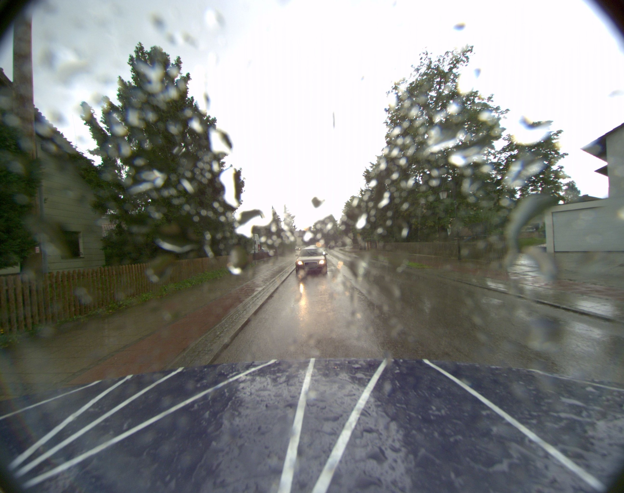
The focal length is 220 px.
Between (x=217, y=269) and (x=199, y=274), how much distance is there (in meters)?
1.82

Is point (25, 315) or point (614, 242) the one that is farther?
point (614, 242)

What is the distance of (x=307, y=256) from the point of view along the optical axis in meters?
14.0

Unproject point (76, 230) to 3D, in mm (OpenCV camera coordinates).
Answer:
(-10166, -795, 9406)

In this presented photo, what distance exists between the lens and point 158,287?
7007 mm

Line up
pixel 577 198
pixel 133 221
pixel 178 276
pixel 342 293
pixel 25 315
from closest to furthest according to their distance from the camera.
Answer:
1. pixel 25 315
2. pixel 342 293
3. pixel 178 276
4. pixel 133 221
5. pixel 577 198

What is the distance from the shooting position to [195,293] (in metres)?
7.95

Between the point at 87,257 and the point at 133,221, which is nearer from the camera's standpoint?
the point at 133,221

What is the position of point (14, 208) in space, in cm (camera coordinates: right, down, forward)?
(-505, -68, 370)

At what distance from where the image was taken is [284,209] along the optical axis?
53.1 meters

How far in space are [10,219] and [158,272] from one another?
11.7 feet

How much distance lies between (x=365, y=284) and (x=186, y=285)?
7.00 meters

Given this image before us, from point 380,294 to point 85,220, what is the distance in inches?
512

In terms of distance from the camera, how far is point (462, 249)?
12.9 m

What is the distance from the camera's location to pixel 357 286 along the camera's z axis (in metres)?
8.31

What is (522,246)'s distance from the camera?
50.4 ft

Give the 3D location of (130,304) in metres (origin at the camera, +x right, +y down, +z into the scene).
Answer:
(-5.00, 1.51, 5.99)

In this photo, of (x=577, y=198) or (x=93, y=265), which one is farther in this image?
(x=577, y=198)

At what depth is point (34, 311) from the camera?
3.91m

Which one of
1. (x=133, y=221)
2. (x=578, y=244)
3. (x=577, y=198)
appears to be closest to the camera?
(x=133, y=221)

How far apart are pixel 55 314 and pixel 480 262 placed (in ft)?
51.1

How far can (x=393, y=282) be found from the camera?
8849 mm

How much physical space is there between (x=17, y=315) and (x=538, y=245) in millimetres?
23622
